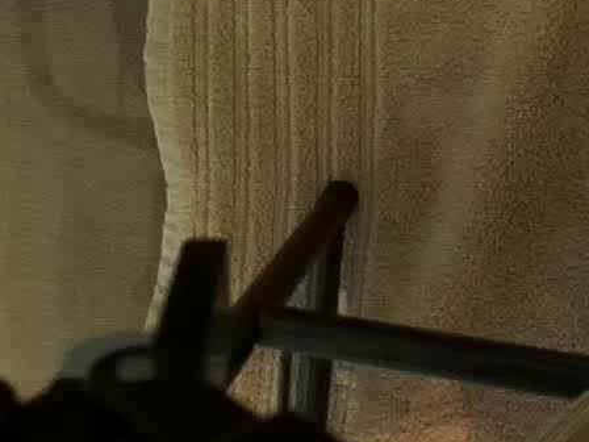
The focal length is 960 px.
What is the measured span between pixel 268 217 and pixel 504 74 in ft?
0.42

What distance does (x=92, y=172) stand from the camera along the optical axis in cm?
131.9

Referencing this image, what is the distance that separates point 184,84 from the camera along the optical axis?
0.44 m

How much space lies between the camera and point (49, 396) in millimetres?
119

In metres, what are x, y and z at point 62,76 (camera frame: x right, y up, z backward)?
(-0.310, 0.193, -1.284)

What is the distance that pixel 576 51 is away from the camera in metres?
0.39

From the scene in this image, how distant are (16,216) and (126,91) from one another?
261 mm

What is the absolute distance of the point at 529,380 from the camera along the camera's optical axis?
293mm

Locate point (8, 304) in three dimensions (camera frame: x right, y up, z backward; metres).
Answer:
(-0.419, -0.121, -1.424)

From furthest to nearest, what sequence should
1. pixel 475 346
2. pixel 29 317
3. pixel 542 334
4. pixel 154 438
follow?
1. pixel 29 317
2. pixel 542 334
3. pixel 475 346
4. pixel 154 438

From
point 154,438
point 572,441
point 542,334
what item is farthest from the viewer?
point 542,334

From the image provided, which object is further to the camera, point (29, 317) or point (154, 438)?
point (29, 317)

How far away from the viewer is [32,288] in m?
1.41

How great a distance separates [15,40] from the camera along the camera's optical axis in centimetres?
128.4

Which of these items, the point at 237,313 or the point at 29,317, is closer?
the point at 237,313

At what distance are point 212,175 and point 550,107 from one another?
157 millimetres

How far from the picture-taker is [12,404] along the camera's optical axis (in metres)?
0.11

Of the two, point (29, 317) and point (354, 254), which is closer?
point (354, 254)

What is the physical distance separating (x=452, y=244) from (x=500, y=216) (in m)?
0.02

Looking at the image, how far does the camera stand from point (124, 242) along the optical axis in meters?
1.34

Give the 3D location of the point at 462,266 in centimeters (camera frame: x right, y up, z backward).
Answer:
(7.4, -2.0, -42.9)

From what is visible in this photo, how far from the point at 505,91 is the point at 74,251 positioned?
41.20 inches

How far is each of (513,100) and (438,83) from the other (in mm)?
33
